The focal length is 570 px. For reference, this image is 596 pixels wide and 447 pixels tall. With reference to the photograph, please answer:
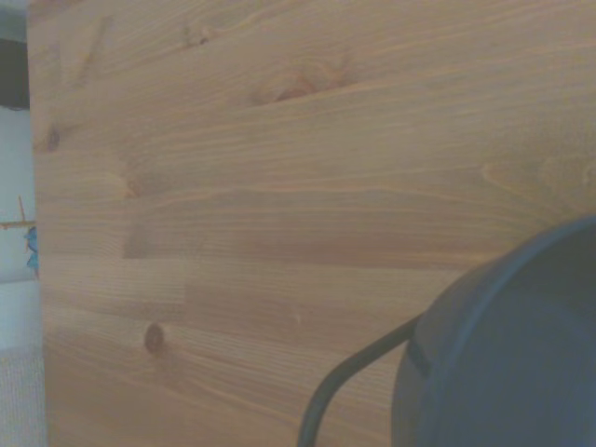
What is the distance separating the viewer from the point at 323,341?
313 millimetres

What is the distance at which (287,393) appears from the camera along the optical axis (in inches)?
13.13

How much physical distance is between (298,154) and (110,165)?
0.202m

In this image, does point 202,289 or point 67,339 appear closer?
point 202,289

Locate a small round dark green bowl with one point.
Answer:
[507, 358]

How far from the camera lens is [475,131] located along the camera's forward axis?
249 mm

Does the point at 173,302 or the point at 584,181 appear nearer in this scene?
the point at 584,181

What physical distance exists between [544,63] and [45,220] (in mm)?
460

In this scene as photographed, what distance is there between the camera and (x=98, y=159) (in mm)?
470

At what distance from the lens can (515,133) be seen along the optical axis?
0.237 metres

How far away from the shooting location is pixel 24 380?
57.2 centimetres

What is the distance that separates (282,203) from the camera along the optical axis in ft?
1.081

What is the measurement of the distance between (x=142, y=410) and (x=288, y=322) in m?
0.178

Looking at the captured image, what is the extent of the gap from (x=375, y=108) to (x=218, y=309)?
17.0 centimetres

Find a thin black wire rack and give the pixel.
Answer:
[336,375]

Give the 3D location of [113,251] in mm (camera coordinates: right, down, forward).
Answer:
(-146, 20, 460)

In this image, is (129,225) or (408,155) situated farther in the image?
(129,225)

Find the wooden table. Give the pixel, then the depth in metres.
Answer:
[233,186], 0.358 metres

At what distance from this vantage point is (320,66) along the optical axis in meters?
0.305

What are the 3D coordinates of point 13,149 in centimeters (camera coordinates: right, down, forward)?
(-107.0, -29.2, 218.9)
